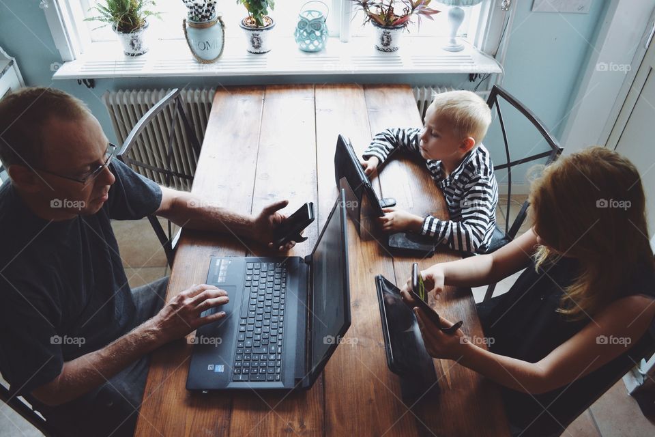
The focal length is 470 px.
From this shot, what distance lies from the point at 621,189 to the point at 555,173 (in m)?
0.13

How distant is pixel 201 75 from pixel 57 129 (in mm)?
1316

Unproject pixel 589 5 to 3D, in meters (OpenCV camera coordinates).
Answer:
(1.19, -0.97, 2.15)

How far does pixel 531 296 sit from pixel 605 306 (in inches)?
10.5

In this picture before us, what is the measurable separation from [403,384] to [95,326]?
2.73 feet

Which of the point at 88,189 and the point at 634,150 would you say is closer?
the point at 88,189

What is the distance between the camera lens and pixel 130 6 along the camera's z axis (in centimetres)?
216

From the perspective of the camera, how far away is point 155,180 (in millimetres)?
2812

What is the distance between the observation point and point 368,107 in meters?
2.02

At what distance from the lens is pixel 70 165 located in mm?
1062

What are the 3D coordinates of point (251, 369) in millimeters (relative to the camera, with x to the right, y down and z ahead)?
(-172, 341, 1071)

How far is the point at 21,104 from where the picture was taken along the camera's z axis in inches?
40.0

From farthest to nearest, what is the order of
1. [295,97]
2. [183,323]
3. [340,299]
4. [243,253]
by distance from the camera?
[295,97] → [243,253] → [183,323] → [340,299]

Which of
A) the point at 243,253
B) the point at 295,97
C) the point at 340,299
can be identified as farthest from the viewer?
the point at 295,97

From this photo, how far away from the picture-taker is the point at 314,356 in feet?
3.44

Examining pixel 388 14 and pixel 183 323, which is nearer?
pixel 183 323

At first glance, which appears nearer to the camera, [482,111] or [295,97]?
[482,111]

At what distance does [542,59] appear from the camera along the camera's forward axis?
92.0 inches

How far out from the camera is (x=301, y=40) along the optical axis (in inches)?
91.7

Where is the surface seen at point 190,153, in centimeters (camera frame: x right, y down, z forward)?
(-75, -35, 260)

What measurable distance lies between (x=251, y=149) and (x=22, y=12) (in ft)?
4.40

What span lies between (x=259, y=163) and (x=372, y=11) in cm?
112

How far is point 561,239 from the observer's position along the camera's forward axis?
1.05 m
